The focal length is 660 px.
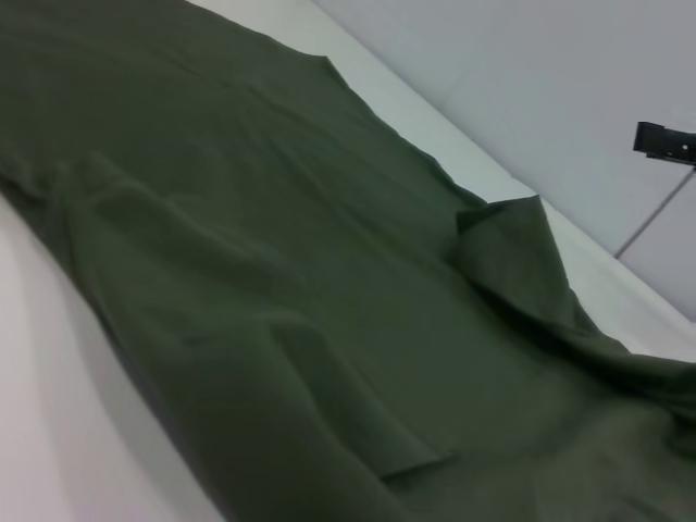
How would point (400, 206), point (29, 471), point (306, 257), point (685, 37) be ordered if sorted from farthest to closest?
point (685, 37) → point (400, 206) → point (306, 257) → point (29, 471)

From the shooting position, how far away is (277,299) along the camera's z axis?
0.319 metres

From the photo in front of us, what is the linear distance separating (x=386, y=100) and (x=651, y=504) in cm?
66.7

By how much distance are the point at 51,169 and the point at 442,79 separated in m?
0.918

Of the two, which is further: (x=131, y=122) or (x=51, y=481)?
(x=131, y=122)

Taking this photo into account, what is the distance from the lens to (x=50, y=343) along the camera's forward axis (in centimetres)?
22.2

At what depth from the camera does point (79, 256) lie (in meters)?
0.255

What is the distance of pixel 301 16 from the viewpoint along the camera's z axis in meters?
1.080

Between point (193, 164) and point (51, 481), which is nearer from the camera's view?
point (51, 481)

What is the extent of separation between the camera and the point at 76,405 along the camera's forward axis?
0.208 meters

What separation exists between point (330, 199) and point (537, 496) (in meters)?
0.251

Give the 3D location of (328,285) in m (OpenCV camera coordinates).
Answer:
(-0.006, 0.011, 0.366)

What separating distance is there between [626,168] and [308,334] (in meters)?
0.801

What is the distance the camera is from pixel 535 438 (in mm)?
349

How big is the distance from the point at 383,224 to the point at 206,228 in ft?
0.670

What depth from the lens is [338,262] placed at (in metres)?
0.397

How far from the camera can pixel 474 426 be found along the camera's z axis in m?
0.330

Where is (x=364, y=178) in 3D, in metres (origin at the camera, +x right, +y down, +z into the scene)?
(0.021, -0.074, 0.561)

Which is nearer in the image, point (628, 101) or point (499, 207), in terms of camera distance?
point (499, 207)

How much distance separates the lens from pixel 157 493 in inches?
7.82

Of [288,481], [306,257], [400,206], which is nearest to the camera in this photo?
[288,481]

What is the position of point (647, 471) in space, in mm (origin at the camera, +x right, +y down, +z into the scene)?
(178, 119, 388)

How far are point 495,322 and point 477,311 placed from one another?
0.015 m
